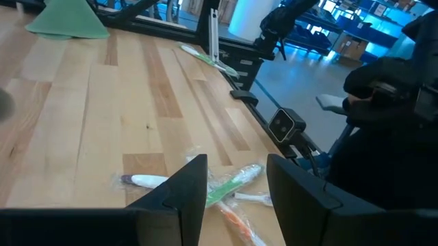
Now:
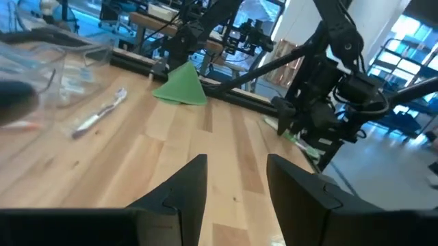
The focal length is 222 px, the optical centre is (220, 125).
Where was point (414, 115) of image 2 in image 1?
[326, 34]
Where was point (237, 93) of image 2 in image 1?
[145, 21]
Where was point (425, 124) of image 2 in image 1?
[334, 40]
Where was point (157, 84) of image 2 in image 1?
[31, 16]
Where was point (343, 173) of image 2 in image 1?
[273, 95]
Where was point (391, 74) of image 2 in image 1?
out of view
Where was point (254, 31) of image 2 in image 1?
out of view
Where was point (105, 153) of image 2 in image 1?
out of view
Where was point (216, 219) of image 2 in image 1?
[127, 150]
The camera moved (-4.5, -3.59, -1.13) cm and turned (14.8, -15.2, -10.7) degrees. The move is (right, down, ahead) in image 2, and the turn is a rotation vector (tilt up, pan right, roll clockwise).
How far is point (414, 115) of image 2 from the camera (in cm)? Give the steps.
In image 1: (326, 34)
Lens distortion: small
Without the rotation = (326, 34) rotated by (-14.8, 15.2, 10.7) degrees = (413, 114)
Disparity in x = 413 - 414 = -1 px, too small to triangulate
Depth by eye: about 404.8 cm
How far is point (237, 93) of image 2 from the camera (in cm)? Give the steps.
In image 1: (145, 21)
Lens distortion: small
Without the rotation = (145, 21) rotated by (-14.8, 15.2, 10.7) degrees = (223, 82)
Disparity in x = 223 - 237 = -14 px
Pixels from centre = 223 - 220 = 3 px
Depth = (focal length * move right - pixels from centre * move ahead) / disparity = (222 * (-4.5) - 3 * (-1.13)) / (-14) = (-999 - (-3.39)) / (-14) = -995.61 / (-14) = 71.1 cm
